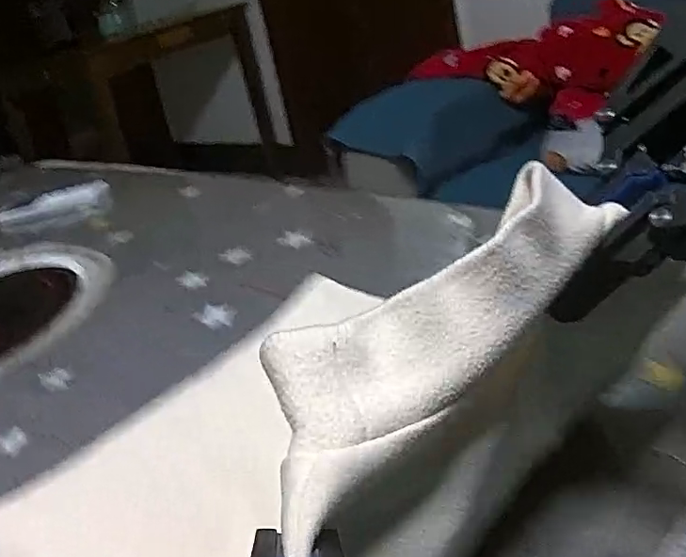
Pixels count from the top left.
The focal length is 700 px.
- The cream white cloth at pixel x=140, y=457 and the grey star-patterned table at pixel x=102, y=278: distance? Answer in mm.
- About 288 mm, straight-line.
- The surface at x=214, y=40 and the surface at x=210, y=285: distance? Answer in mm.
- About 2554 mm, straight-line.
- The surface at x=183, y=551 and the surface at x=526, y=534: distance? Answer in mm.
- About 146 mm, straight-line.
- The surface at x=324, y=463 and the surface at x=87, y=340: distance? Answer in mm.
- About 387 mm, straight-line.
- Pick the nearer of the cream white cloth at pixel x=140, y=457 and the surface at x=183, y=551.
- the surface at x=183, y=551
- Let me know whether the surface at x=87, y=340 is farther from the camera than 900 mm. (Y/N)
- N
- What distance is the grey star-patterned table at pixel x=102, y=278 from the camera at? Answer in mm.
- The camera is 595 mm from the grey star-patterned table at pixel x=102, y=278.
- Work out how far the surface at x=618, y=233 is from the camera's viewpoint. Answer in mm.
- Roughly 209 mm from the viewpoint.
